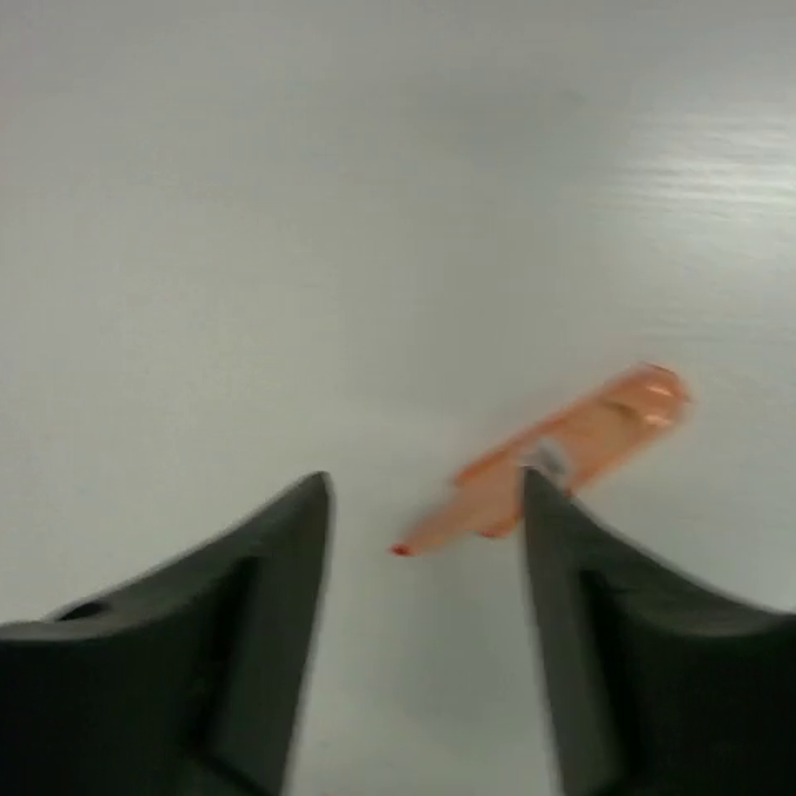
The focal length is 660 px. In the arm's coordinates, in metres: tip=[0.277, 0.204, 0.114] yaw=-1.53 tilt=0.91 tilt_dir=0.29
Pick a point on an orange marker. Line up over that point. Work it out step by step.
Orange marker: pixel (579, 443)
Spot straight below the gripper: (508, 455)
Offset right in the image ≈ 0.025 m
Offset up in the image ≈ 0.004 m
Image right, in the arm's axes = (cos(yaw), sin(yaw)) = (cos(-1.53), sin(-1.53)) = (0.041, -0.999)
Image up, in the arm's axes = (-sin(yaw), cos(yaw)) = (0.999, 0.041)
Move = offset right × image right + offset up × image up = 0.025 × (0.041, -0.999) + 0.004 × (0.999, 0.041) = (0.005, -0.025) m
Goal = tip + move = (0.277, 0.204) + (0.005, -0.025) = (0.282, 0.179) m
Length of the move = √(0.005² + (-0.025)²) = 0.025 m
Already lined up (within 0.02 m)? 0.025 ≥ 0.02, so no
